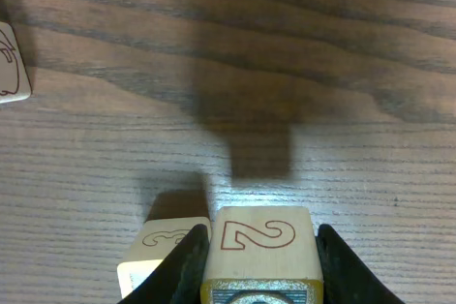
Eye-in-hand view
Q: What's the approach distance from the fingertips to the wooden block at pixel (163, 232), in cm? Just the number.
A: 2.4
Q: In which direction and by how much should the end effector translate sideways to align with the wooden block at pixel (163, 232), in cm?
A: 3.6 left
